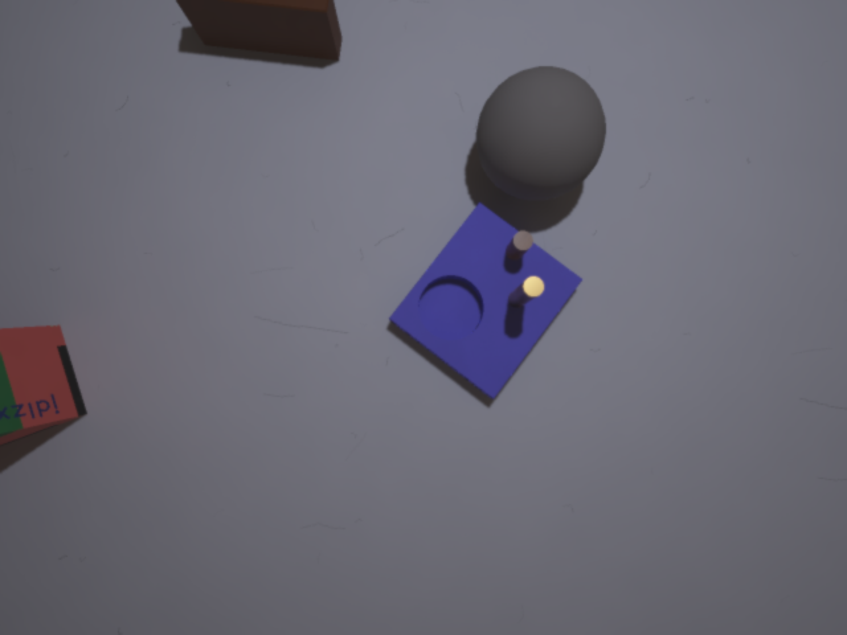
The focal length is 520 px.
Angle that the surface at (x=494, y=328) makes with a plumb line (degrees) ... 90°
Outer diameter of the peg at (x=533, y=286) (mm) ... 10 mm
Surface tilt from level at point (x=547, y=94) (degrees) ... 11°
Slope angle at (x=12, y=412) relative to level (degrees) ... 66°
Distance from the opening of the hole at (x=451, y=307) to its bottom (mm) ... 10 mm
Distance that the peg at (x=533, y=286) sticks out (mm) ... 43 mm
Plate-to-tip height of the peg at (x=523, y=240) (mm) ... 24 mm
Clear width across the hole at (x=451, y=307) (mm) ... 36 mm
